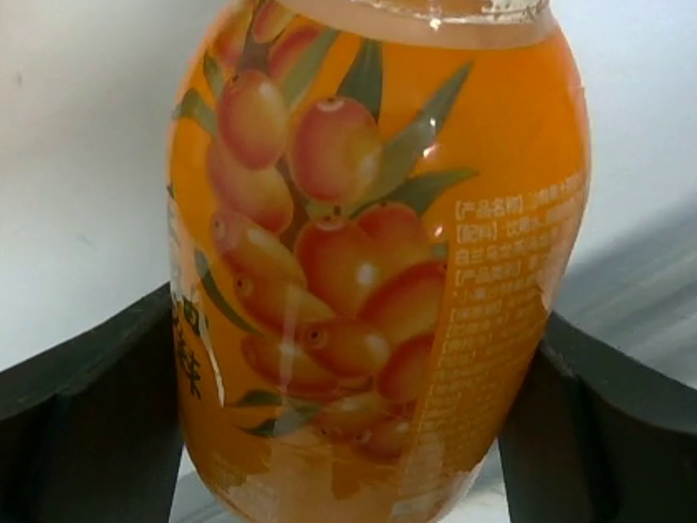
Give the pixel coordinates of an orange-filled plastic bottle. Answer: (x=379, y=229)
